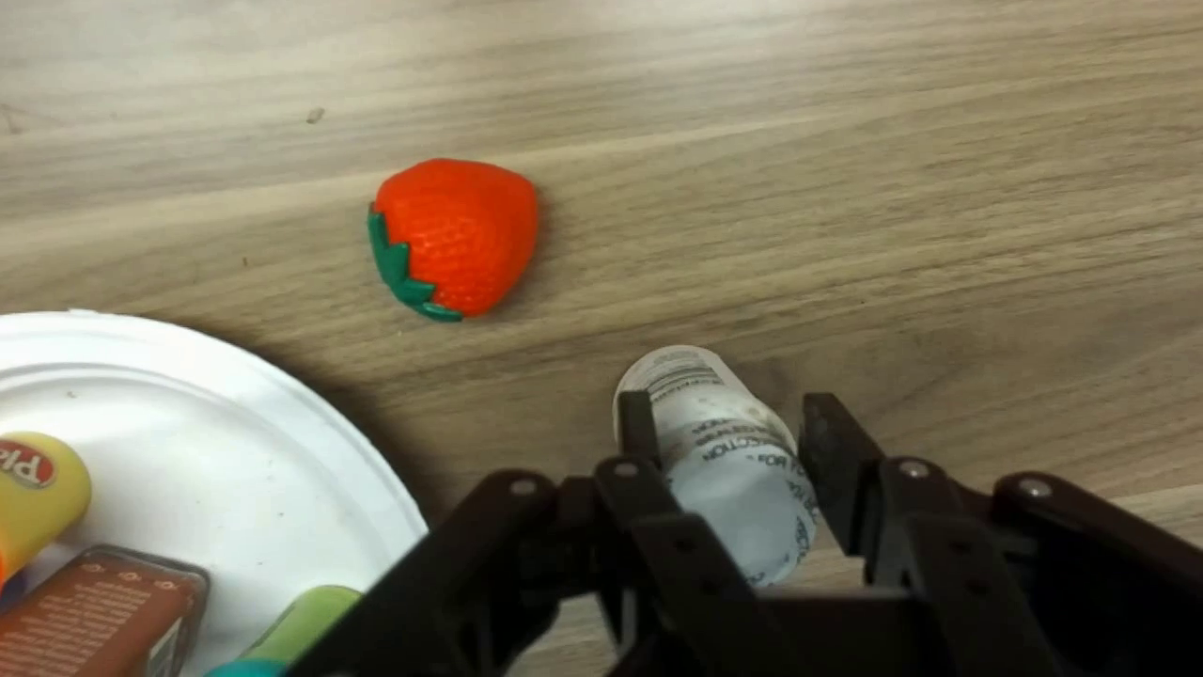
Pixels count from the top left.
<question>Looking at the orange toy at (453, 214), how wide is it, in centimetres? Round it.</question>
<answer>Looks like 4 centimetres.</answer>
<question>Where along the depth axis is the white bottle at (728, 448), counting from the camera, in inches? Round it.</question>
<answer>Approximately 6 inches.</answer>
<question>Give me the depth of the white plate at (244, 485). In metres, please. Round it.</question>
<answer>The white plate at (244, 485) sits about 0.24 metres away.</answer>
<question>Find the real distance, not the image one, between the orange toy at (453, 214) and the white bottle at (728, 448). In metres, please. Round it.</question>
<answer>~0.09 metres</answer>
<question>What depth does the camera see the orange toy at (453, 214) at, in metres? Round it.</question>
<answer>The depth is 0.18 metres.</answer>
